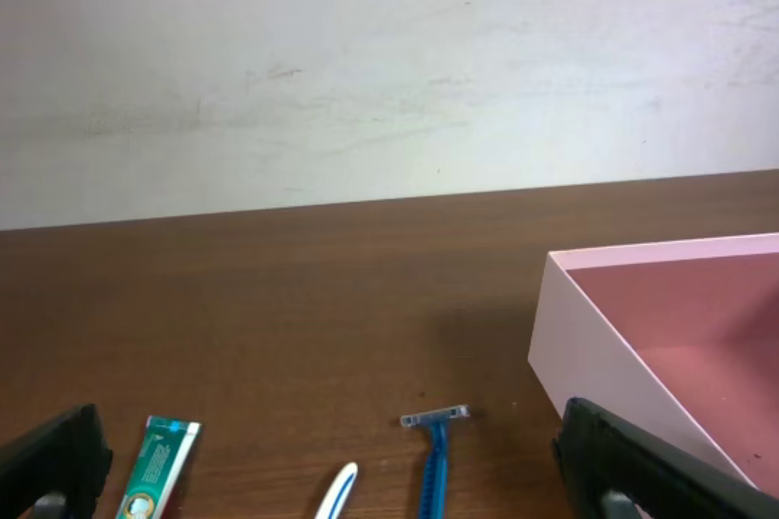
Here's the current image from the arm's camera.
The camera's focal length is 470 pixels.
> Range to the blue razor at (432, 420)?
296mm
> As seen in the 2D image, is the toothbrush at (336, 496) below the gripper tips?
yes
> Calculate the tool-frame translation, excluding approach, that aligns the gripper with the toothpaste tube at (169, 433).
106mm left and 159mm down
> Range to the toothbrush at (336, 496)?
255mm
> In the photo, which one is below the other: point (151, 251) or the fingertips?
the fingertips
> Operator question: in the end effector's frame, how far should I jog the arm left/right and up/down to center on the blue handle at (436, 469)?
58mm right and 152mm down
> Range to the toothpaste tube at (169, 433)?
299mm
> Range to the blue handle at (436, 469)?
267mm
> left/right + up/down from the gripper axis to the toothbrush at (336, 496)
1mm right and 156mm down
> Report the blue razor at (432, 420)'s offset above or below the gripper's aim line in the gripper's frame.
149mm down
